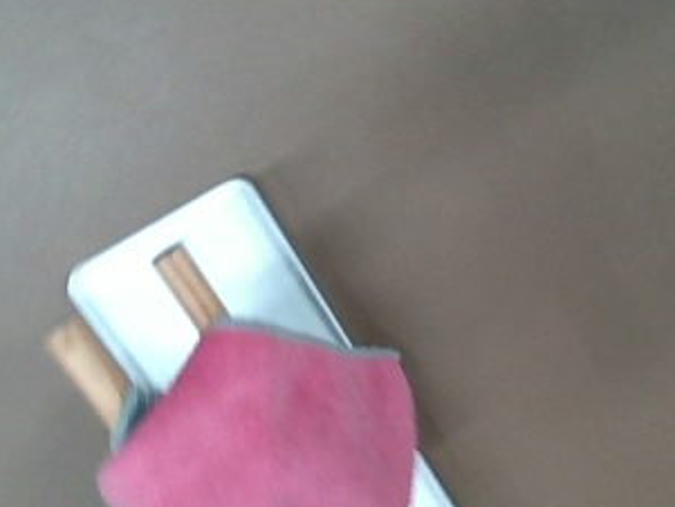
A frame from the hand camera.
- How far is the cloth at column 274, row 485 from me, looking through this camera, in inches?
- Roughly 13.4 inches.
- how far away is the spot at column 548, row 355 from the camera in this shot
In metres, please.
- Roughly 0.466 metres.
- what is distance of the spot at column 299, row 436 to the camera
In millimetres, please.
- Roughly 346 millimetres.
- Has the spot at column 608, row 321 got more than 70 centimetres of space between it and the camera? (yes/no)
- No.
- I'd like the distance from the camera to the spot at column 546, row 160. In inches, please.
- Roughly 17.2 inches.
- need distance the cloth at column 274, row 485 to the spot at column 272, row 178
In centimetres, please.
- Roughly 15.9 centimetres.
